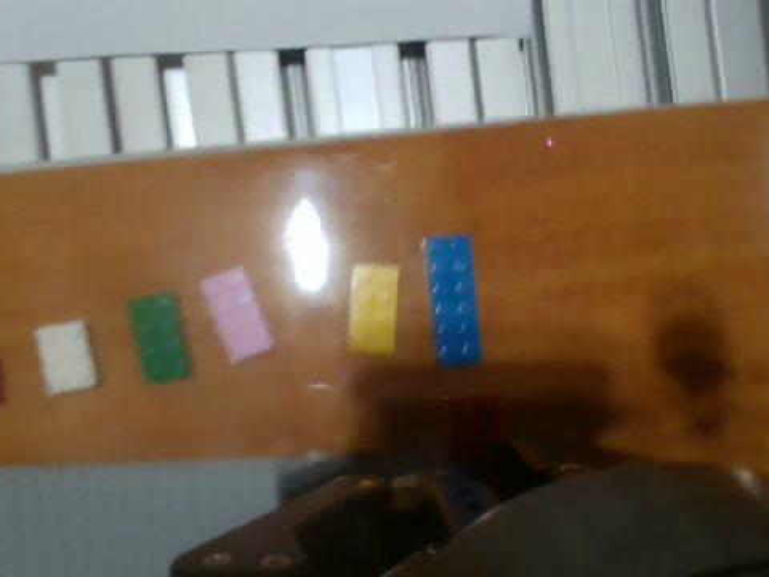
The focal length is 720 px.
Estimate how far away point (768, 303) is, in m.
0.274
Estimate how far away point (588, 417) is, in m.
0.271
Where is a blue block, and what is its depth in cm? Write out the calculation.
Position in the image: (447, 249)
Endpoints: (447, 237), (459, 365)
Span in the image = sqrt((459 - 447)^2 + (365 - 237)^2) = 129 px
Actual span ≈ 4.7 cm
Depth = focal length * actual span / span in the image = 720 * 4.7 / 129 = 26.2 cm
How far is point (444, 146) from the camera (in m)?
0.270
